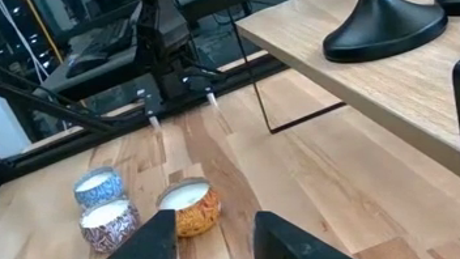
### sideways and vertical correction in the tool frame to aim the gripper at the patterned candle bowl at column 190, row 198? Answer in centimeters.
It's 0.4 cm left and 12.8 cm down.

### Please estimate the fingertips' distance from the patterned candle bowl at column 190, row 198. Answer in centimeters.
Estimated at 30.3 cm.

